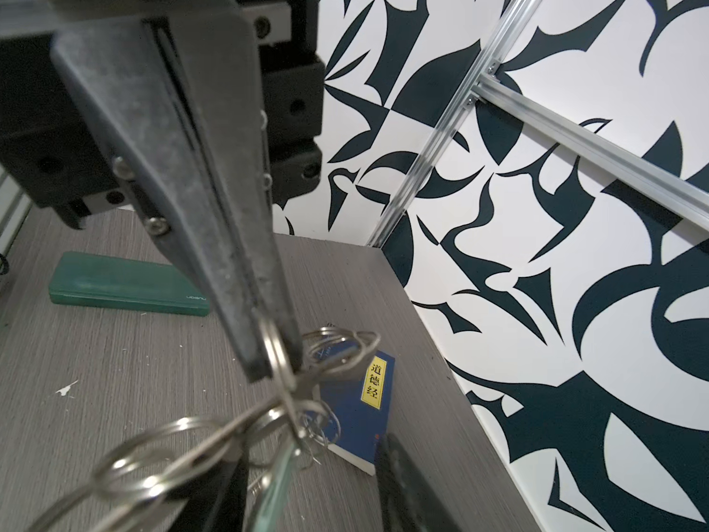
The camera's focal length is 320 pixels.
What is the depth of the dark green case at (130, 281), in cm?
45.4
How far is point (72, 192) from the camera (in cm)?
10.4
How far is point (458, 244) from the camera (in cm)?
67.6
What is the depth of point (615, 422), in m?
0.43
